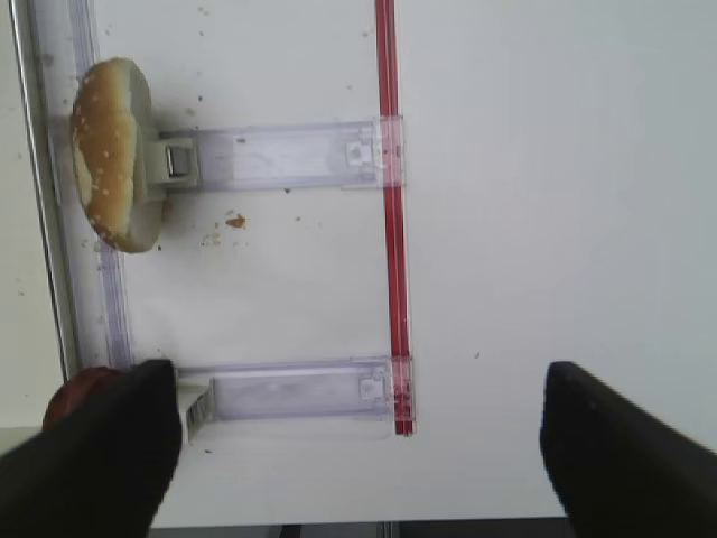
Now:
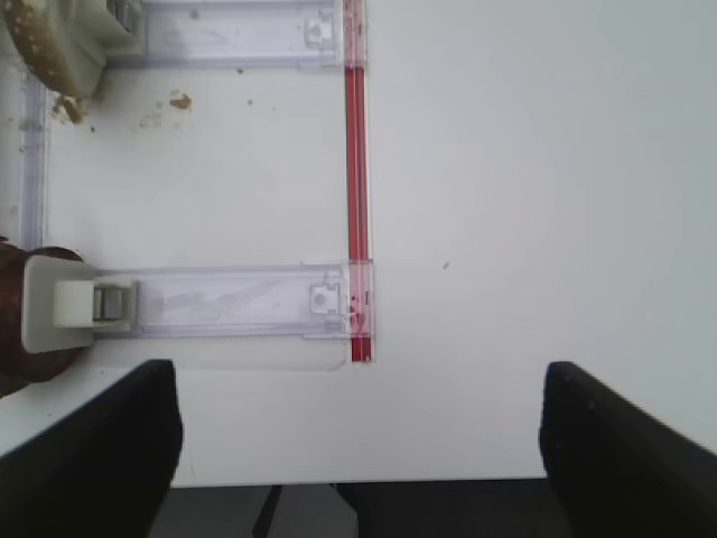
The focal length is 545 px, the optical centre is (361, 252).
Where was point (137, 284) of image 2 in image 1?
[213, 381]
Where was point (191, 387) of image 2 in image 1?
[264, 456]
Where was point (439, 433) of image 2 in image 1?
[466, 488]
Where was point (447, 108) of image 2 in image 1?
[479, 220]
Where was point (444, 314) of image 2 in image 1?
[472, 398]
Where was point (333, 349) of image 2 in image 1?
[380, 424]
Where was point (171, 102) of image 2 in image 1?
[228, 222]
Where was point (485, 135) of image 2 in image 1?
[513, 244]
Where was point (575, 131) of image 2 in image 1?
[597, 239]
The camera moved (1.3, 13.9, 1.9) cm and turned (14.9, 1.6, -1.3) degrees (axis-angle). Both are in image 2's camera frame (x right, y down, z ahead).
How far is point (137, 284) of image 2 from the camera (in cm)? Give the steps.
Same point in image 1: (213, 381)
Lens distortion: small
Without the rotation = (213, 381) rotated by (-14.9, -1.6, 1.3) degrees = (175, 542)
Disparity in y = 542 - 284 = 258 px
Pixels from centre = 542 - 252 = 290 px
Depth = (focal length × move down - pixels from centre × move ahead) / disparity = (545 × 13.9 - 290 × 1.9) / 258 = (7575.5 - 551) / 258 = 7024.5 / 258 = 27.2 cm
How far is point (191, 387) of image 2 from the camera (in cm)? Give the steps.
Same point in image 1: (264, 456)
Lens distortion: small
Without the rotation = (264, 456) rotated by (-14.9, -1.6, 1.3) degrees = (225, 639)
Disparity in y = 639 - 387 = 252 px
Pixels from centre = 639 - 252 = 387 px
Depth = (focal length × move down - pixels from centre × move ahead) / disparity = (545 × 13.9 - 387 × 1.9) / 252 = (7575.5 - 735.3) / 252 = 6840.2 / 252 = 27.1 cm
